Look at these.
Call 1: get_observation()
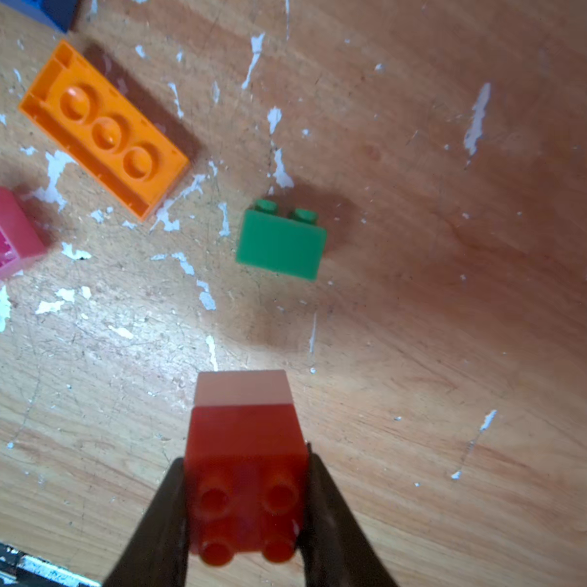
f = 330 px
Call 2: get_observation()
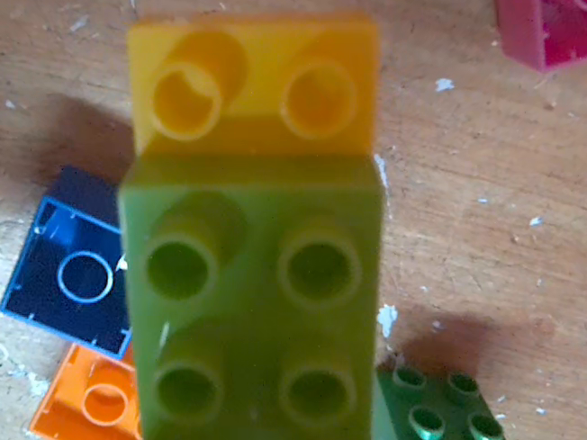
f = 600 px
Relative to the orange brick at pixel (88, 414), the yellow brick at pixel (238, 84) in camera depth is closer.
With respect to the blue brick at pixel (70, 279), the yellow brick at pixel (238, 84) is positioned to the right in the frame.
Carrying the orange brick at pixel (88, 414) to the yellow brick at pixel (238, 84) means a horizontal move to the right in the frame.
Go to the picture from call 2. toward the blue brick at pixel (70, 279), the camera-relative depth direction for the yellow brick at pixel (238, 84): farther
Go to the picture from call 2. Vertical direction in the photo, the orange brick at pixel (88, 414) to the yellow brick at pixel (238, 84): up.
